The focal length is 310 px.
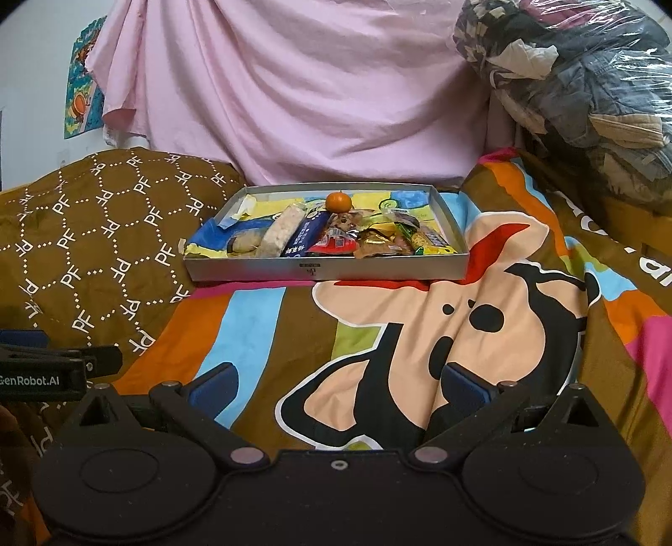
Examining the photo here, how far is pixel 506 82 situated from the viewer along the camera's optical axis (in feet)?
1.268

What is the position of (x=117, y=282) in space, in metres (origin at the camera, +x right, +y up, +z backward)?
(-0.294, 0.009, -0.337)

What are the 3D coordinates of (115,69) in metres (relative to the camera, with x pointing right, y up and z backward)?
(-0.515, 0.504, -0.439)

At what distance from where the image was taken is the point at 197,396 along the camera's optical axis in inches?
3.58

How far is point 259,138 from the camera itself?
54.1cm

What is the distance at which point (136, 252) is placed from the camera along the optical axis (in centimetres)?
36.6

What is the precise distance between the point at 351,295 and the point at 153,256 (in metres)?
0.276

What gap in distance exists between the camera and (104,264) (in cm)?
33.5

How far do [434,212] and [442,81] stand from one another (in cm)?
30.5

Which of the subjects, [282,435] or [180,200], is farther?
[180,200]

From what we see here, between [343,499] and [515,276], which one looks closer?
[343,499]

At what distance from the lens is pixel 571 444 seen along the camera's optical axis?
4.9cm

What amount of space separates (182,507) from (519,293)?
30.5cm

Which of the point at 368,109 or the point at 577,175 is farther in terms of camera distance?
the point at 368,109

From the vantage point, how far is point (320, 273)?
35.2cm

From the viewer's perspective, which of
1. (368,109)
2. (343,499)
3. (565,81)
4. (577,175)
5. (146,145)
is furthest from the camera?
(146,145)

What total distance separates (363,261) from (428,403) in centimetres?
16.8

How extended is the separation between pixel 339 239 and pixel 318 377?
6.48 inches

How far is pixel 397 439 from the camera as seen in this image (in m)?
0.201

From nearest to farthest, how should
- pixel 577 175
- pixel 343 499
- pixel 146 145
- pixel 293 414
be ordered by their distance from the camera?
pixel 343 499, pixel 293 414, pixel 577 175, pixel 146 145

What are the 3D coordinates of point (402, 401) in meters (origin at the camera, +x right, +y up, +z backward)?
(0.049, -0.090, -0.236)

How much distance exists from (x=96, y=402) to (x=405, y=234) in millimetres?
359

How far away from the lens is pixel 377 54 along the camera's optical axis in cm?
50.6
